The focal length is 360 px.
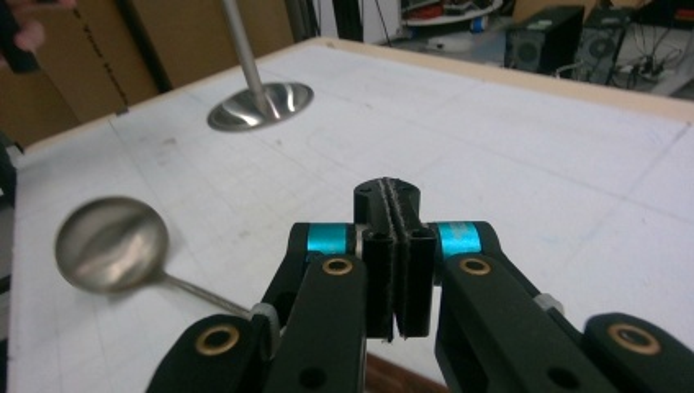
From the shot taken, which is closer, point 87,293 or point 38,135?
point 87,293

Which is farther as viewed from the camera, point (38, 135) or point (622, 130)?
point (38, 135)

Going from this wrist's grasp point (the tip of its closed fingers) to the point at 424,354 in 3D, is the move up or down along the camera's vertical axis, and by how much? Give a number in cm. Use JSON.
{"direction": "down", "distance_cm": 7.6}

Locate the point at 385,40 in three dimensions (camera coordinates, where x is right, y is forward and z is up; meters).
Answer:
(0.287, 2.615, 1.148)

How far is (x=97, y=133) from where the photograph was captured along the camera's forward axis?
1.684 ft

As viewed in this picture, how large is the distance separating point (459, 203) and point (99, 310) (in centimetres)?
26.8

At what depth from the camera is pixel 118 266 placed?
0.246 meters

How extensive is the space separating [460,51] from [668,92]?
4.333ft

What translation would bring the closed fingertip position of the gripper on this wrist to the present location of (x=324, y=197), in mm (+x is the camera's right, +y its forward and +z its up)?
(-27, 190, 5)

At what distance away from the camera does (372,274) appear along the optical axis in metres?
0.076

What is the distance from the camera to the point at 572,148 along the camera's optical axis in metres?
0.301

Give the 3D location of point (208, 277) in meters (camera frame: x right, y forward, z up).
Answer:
(-0.098, 0.252, -0.058)

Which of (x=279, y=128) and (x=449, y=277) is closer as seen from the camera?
(x=449, y=277)

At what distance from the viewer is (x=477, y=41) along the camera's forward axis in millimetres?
2597

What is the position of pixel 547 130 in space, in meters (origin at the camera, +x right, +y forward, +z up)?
(0.187, 0.330, 0.061)

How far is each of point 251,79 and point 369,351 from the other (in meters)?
0.386

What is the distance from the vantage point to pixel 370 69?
0.534 metres

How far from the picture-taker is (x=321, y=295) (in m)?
0.060

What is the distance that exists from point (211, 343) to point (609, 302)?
214 mm

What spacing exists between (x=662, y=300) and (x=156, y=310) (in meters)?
0.299

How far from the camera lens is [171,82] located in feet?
5.570

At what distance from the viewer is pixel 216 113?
0.483m

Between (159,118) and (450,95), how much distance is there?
0.408 metres

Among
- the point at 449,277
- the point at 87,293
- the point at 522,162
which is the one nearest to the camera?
the point at 449,277

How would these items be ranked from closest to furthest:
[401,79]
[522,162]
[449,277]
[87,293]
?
[449,277], [87,293], [522,162], [401,79]

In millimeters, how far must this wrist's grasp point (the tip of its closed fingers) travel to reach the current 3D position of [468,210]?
171

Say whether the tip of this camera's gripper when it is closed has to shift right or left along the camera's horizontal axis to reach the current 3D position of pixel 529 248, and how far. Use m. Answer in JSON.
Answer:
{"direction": "right", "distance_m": 0.108}
